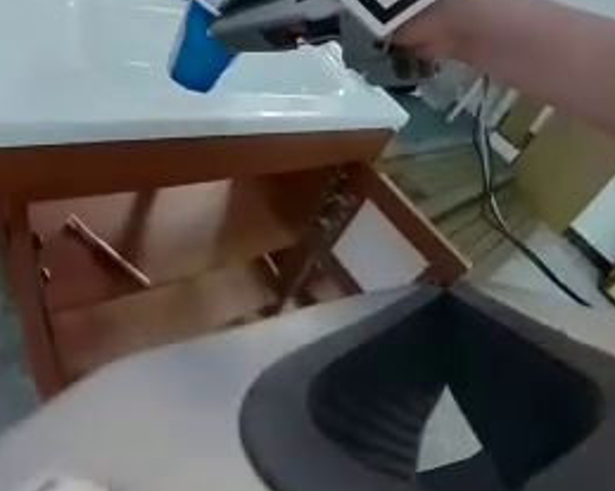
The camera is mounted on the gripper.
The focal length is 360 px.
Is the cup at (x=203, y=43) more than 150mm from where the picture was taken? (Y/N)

Y

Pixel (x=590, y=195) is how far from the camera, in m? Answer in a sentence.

In camera coordinates, pixel (x=590, y=195) has a depth of 1.823m.

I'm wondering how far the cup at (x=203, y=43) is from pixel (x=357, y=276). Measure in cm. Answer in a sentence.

Measured point to point, pixel (x=357, y=276) and the cup at (x=203, y=43) are 58.2cm apart.

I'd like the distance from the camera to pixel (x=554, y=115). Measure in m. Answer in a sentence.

The z-distance from the camera to pixel (x=554, y=115) is 1.834m.

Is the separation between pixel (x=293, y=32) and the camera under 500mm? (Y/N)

Y

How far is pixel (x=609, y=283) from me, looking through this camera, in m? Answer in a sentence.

Measured from the camera, pixel (x=609, y=283) is 1.798m away.

